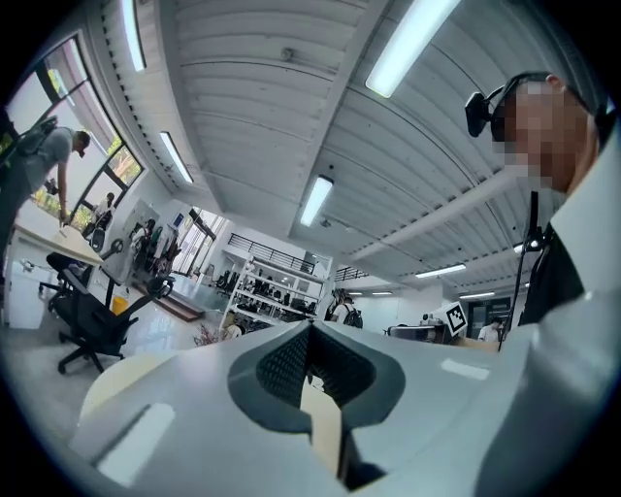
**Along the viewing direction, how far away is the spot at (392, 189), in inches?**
~70.3 in

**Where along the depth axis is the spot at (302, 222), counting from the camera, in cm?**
~262.7 cm

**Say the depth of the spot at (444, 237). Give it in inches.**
~84.2 in

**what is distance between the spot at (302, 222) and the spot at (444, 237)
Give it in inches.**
~105.8 in

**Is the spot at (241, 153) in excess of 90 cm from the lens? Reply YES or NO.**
YES

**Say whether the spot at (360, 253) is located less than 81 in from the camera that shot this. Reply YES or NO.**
NO

